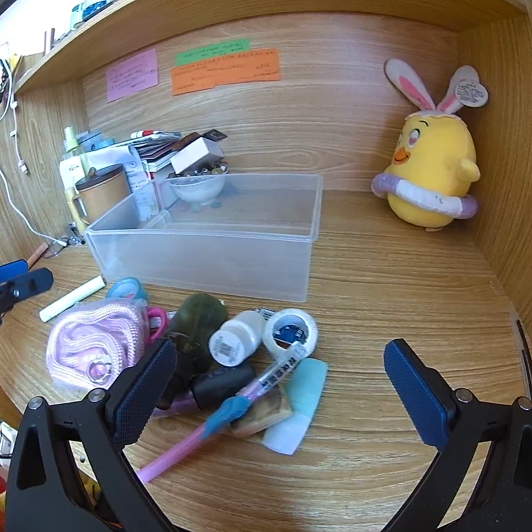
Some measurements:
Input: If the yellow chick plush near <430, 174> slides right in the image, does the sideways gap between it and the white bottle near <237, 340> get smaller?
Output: no
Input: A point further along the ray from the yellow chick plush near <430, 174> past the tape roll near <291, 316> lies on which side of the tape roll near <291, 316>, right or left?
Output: left
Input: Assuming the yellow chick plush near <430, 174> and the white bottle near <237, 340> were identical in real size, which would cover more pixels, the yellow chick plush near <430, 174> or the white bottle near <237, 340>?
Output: the white bottle
